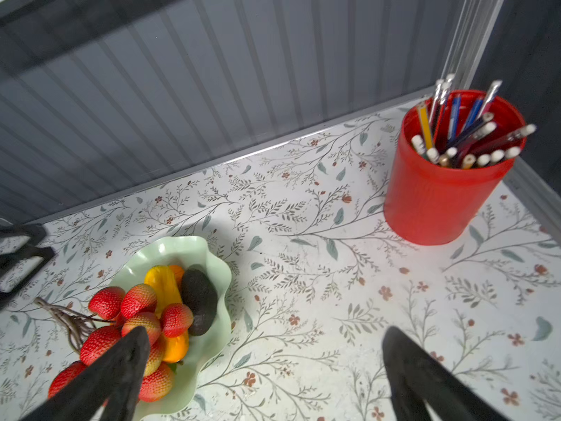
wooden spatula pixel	Not found
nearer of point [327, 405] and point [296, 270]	Point [327, 405]
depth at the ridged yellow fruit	12.7in
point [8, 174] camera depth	20.5in
